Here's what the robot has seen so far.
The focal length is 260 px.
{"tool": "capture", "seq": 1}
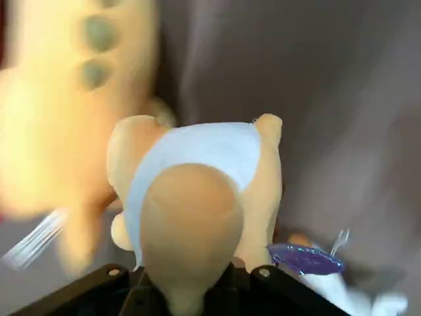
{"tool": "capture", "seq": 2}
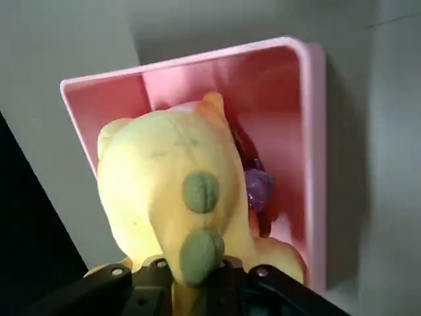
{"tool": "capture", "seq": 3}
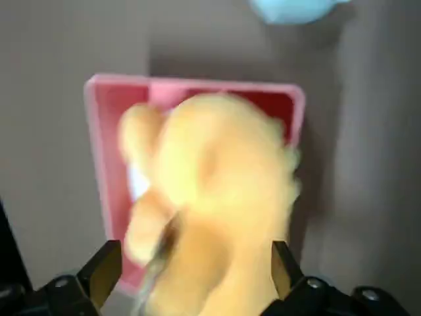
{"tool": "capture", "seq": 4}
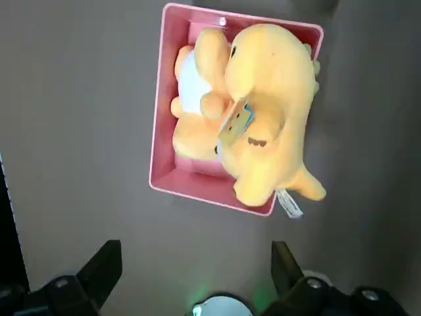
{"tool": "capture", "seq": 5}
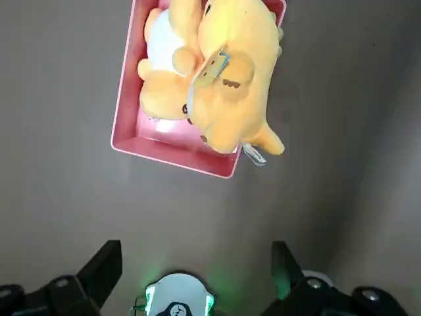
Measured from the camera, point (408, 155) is 58.4cm away.
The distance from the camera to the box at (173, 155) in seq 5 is 52.7cm.
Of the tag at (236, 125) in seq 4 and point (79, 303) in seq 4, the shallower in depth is point (79, 303) in seq 4.
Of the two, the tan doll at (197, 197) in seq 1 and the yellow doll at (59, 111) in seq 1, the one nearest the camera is the tan doll.
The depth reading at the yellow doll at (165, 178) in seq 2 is 13.8cm.
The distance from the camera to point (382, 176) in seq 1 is 33.5cm.
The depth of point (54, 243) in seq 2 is 75.2cm.
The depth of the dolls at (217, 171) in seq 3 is 21.0cm.
